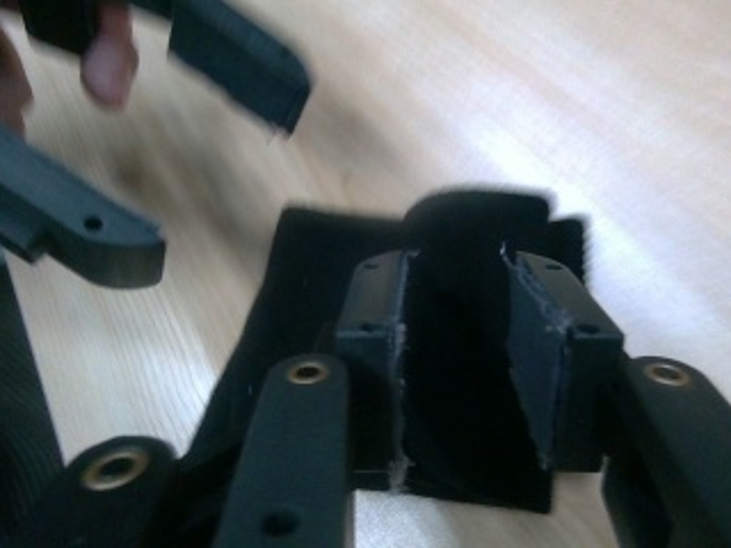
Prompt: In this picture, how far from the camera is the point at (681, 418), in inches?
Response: Close to 2.3 in.

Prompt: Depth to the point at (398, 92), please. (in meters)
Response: Somewhere near 0.197 m.

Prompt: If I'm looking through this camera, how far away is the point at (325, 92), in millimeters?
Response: About 207 mm from the camera.

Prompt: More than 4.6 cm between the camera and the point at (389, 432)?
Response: Yes.

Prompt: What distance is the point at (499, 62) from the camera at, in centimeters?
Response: Around 19.0 cm.

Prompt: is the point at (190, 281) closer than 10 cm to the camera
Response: No.

